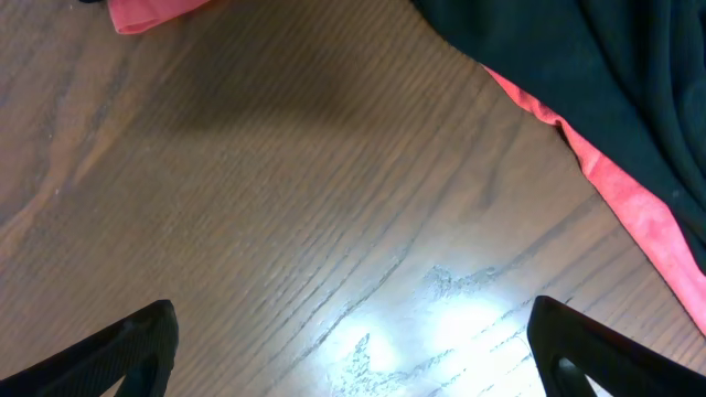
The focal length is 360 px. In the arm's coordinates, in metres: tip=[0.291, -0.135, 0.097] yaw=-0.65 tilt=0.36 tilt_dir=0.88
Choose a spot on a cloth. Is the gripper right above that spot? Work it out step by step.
Cloth: at (603, 56)
Where the gripper would land: (348, 245)
Gap right in the image ~ 0.129 m
Gap up in the image ~ 0.101 m
Image right, in the arm's axes = (cos(yaw), sin(yaw)) = (cos(-0.65), sin(-0.65)) = (0.796, -0.605)
Image up, in the arm's axes = (-sin(yaw), cos(yaw)) = (0.605, 0.796)
Move = gap right * image right + gap up * image up = 0.129 * (0.796, -0.605) + 0.101 * (0.605, 0.796) = (0.164, 0.002) m
New position = tip + move = (0.291, -0.135) + (0.164, 0.002) = (0.455, -0.133) m
Distance to move = sqrt(0.164**2 + 0.002**2) = 0.164 m
Lined up (within 0.02 m)? 0.164 >= 0.02, so no
